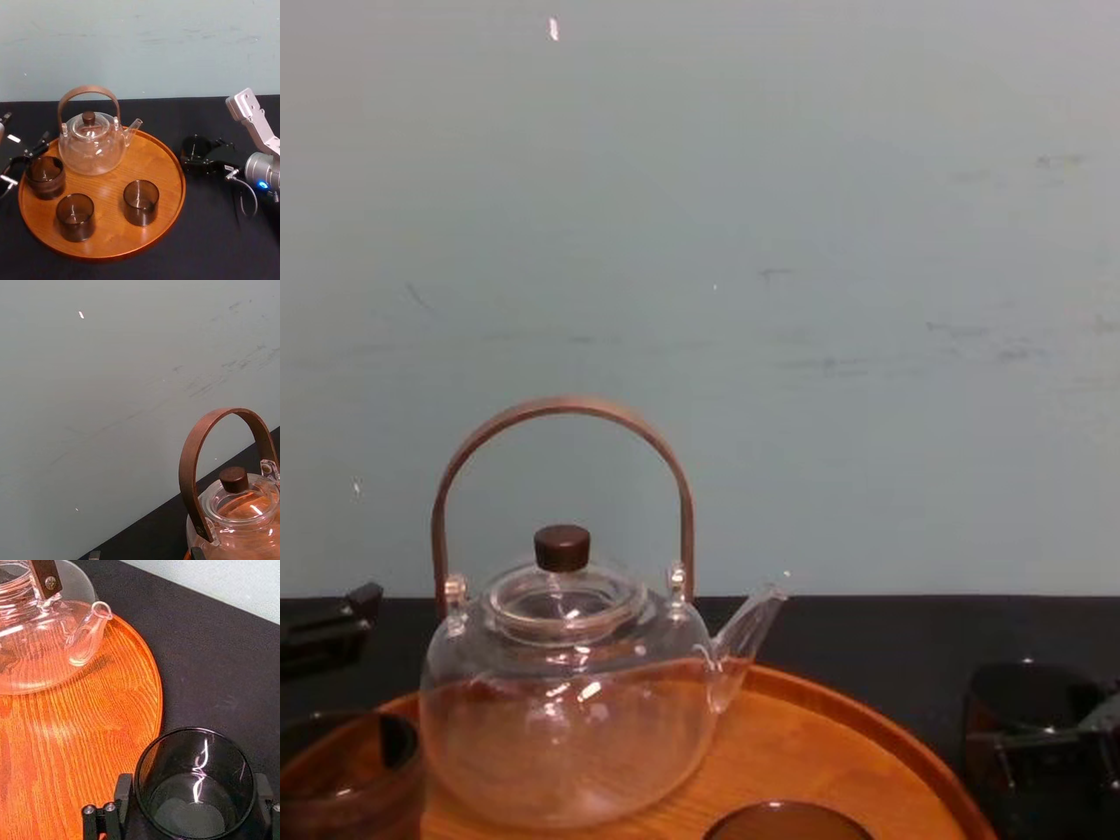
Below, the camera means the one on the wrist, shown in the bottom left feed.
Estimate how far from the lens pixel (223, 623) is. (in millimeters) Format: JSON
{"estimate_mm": 341}
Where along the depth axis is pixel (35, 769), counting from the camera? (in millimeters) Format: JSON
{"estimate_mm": 241}
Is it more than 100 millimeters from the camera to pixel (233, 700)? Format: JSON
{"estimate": true}
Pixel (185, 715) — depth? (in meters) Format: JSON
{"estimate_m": 0.262}
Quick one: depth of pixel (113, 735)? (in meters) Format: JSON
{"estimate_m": 0.252}
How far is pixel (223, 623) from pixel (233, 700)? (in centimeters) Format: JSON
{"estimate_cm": 11.7}
